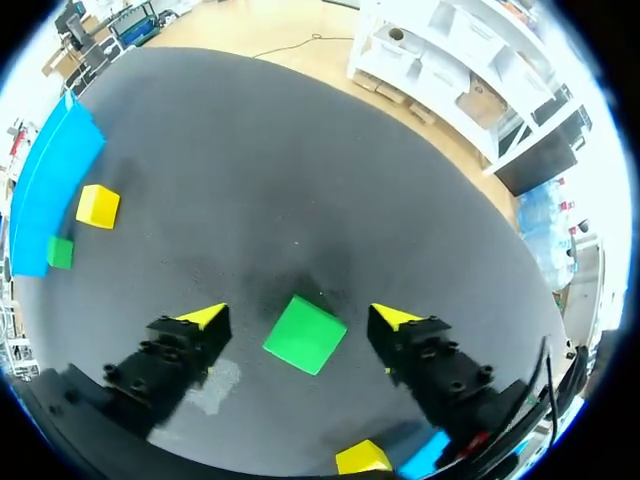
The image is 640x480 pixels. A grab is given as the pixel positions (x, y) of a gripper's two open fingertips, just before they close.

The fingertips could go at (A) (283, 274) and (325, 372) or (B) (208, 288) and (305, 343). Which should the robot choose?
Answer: A

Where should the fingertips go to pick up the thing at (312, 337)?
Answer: [[264, 302], [344, 348]]

